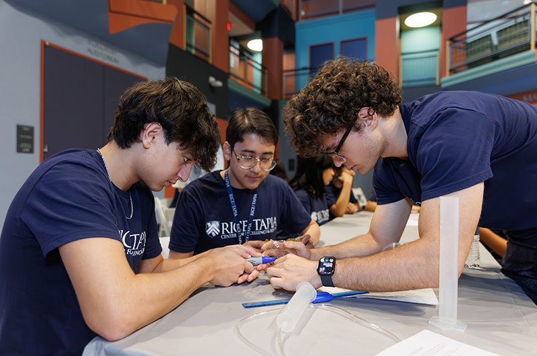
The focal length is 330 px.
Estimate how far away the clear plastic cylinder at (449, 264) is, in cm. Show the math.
Edge pixels: (447, 196), (446, 330)
Real span ~ 33.4 cm
Span in pixels = sqrt((447 - 446)**2 + (330 - 196)**2) = 134 px
Distance = focal length * real span / span in pixels = 330 * 33.4 / 134 = 82.3 cm
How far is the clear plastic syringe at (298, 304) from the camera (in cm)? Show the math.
Edge pixels: (311, 285), (280, 330)
Real span ~ 14.5 cm
Span in pixels = sqrt((311 - 280)**2 + (330 - 285)**2) = 55 px
Distance = focal length * real span / span in pixels = 330 * 14.5 / 55 = 87.0 cm
